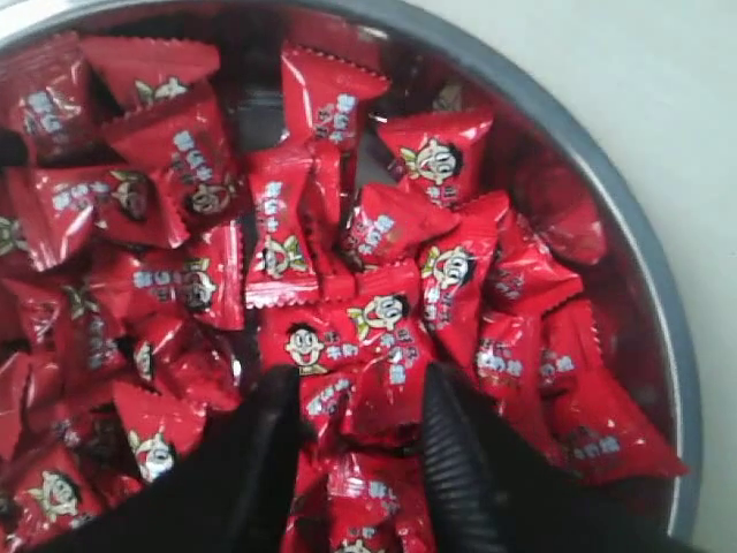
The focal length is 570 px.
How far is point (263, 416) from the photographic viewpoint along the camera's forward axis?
0.300 ft

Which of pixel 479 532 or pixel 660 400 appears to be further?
pixel 660 400

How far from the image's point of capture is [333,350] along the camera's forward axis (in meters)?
0.14

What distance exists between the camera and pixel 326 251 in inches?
5.80

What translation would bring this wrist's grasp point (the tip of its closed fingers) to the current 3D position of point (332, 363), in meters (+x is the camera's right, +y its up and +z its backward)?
(-0.008, 0.003, -0.025)

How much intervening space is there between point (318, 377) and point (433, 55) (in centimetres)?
8.5

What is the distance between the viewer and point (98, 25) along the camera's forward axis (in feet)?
0.43

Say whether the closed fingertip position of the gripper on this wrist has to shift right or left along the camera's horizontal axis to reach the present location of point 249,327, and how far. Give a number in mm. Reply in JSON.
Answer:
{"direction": "left", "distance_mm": 32}

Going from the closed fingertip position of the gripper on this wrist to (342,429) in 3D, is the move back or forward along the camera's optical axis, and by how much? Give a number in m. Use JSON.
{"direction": "forward", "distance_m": 0.027}

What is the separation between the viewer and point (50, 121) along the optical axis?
0.14 m

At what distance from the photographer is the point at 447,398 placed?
0.10 m

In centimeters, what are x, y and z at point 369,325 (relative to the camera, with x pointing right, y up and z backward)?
(0.1, -1.9, -14.4)

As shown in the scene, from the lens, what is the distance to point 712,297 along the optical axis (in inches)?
7.23

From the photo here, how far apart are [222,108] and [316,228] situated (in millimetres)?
39

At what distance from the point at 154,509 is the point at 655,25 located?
189mm

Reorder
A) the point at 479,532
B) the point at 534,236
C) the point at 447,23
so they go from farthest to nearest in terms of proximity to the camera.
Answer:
1. the point at 534,236
2. the point at 447,23
3. the point at 479,532

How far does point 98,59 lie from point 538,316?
0.13 metres

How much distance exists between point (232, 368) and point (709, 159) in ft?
0.53

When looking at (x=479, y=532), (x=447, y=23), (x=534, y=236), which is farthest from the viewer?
(x=534, y=236)

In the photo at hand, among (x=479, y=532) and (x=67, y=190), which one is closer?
(x=479, y=532)

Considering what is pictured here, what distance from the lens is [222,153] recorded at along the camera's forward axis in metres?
0.14

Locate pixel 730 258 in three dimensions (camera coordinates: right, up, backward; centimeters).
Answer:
(11.7, -0.2, -18.4)

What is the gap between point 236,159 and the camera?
0.15m

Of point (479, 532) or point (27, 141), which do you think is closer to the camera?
point (479, 532)

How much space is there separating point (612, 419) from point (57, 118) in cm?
15.7

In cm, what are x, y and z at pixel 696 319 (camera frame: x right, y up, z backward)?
(10.5, -2.2, -18.3)

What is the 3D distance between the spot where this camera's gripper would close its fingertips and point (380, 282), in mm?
35
